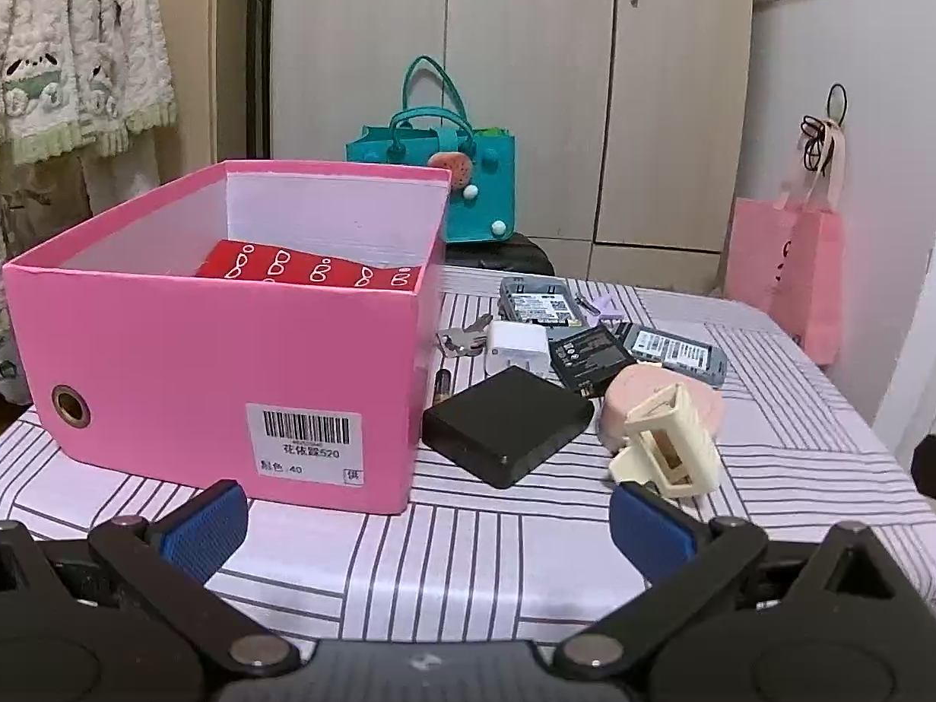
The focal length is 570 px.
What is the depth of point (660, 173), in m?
1.142
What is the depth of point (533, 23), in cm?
99.6
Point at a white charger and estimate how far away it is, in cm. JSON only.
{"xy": [514, 345], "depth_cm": 37.4}
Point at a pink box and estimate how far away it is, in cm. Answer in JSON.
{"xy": [163, 373], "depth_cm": 22.9}
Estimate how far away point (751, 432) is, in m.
0.329
